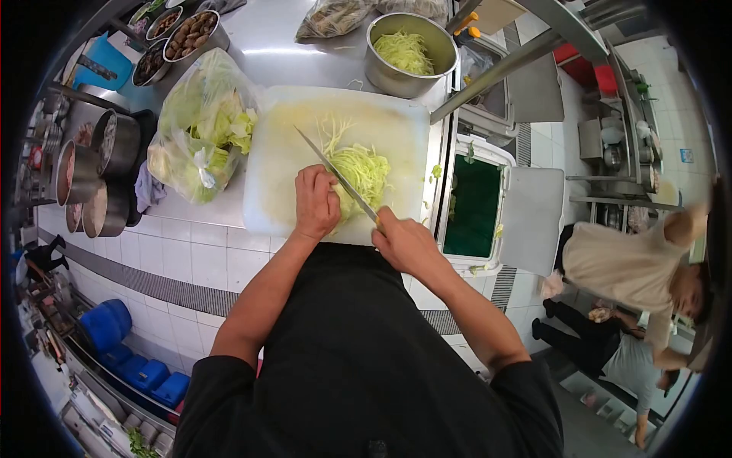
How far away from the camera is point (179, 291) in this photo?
50.77 inches

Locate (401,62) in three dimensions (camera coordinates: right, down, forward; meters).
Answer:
(0.080, -0.407, 0.436)

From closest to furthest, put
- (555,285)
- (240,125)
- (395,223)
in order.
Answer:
(395,223), (240,125), (555,285)

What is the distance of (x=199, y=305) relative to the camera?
1.323 m

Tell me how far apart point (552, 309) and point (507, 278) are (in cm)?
69.6

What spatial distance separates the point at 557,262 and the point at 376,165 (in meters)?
0.886

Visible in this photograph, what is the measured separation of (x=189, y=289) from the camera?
1.309m

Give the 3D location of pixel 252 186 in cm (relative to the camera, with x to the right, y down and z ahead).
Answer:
(-25.1, -11.0, 46.0)

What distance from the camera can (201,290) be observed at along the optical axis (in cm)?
133.2

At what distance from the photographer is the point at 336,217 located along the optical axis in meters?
0.410

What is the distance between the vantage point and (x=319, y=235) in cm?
42.3

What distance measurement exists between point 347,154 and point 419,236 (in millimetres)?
224

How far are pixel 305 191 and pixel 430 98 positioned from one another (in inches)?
15.51

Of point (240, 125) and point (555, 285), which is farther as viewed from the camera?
point (555, 285)

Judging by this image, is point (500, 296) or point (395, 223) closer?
point (395, 223)

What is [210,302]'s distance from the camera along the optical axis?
136.7cm

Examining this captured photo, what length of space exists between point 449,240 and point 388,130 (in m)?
0.652

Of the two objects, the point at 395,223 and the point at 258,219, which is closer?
the point at 395,223

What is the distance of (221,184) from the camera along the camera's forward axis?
422 mm

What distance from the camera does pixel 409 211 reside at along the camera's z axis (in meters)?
0.516

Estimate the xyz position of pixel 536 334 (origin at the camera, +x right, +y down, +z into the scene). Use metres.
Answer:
(1.659, 0.952, 1.716)

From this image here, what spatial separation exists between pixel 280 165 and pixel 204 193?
17.6cm

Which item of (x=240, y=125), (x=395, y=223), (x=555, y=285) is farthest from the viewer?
(x=555, y=285)
